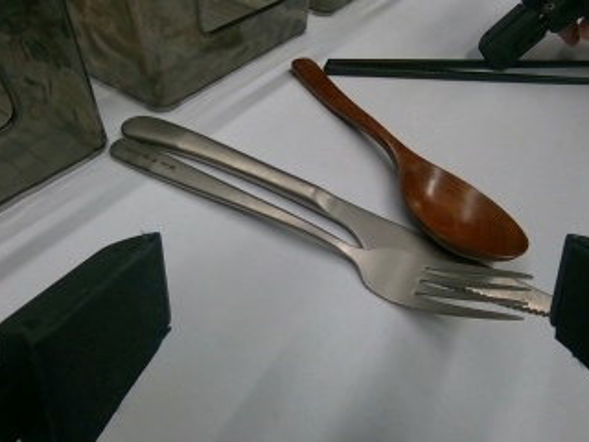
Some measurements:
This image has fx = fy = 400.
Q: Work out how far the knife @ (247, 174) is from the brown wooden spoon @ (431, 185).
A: 88 mm.
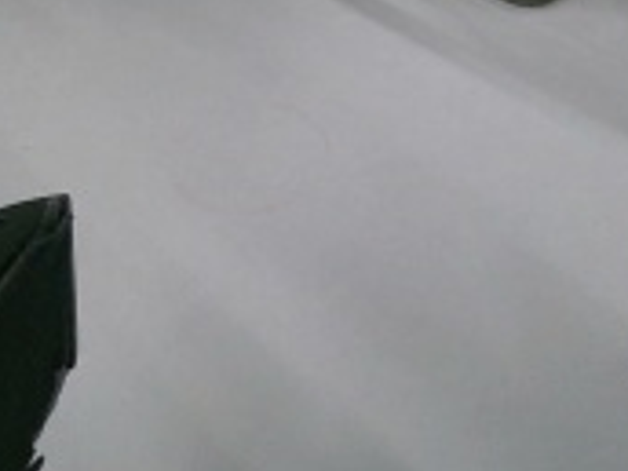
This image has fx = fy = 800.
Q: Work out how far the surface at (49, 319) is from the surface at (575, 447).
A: 97 mm.
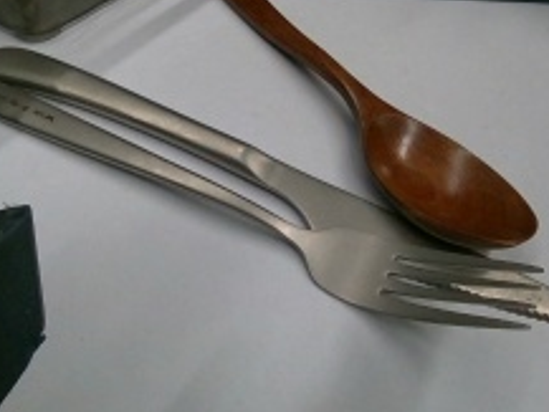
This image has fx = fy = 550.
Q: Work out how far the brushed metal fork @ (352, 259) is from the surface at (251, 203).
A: 36 mm.
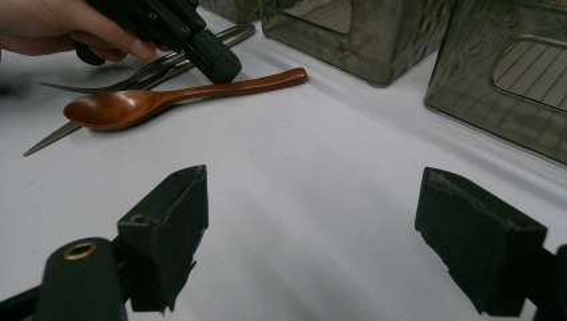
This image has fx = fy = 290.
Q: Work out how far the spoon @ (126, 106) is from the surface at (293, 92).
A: 127 mm.
